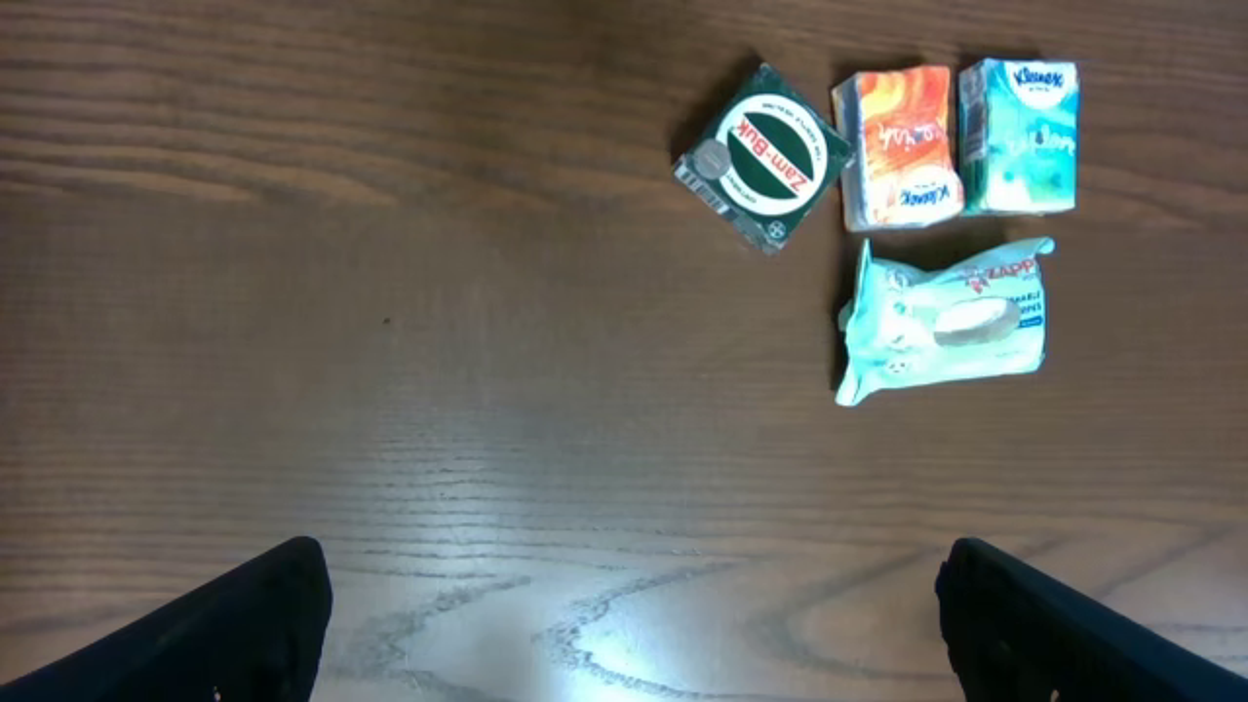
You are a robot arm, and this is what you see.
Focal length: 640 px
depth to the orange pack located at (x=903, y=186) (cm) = 30
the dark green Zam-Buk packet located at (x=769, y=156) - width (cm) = 6
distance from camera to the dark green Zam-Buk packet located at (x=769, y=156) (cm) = 30
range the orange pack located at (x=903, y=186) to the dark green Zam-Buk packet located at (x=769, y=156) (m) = 0.07
